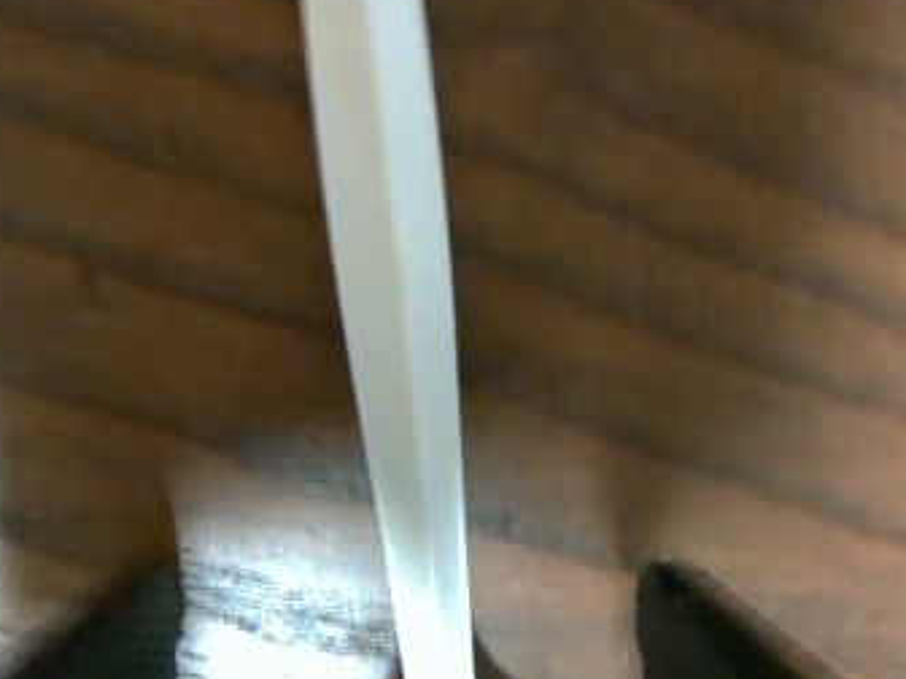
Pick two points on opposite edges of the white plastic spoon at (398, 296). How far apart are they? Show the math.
Actual span ≈ 1.1 cm
Opposite edges: (339, 303), (449, 290)
Span in pixels = √((449 − 339)² + (303 − 290)²) = 111 px
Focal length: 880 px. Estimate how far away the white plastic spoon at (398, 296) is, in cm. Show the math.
Distance = focal length × actual span / span in pixels = 880 × 1.1 / 111 = 8.7 cm
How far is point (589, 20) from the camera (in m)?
0.09
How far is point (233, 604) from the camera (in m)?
0.10
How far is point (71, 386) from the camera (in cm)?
8.9
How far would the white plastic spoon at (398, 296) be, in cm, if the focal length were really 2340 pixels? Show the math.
Distance = focal length × actual span / span in pixels = 2340 × 1.1 / 111 = 23.2 cm
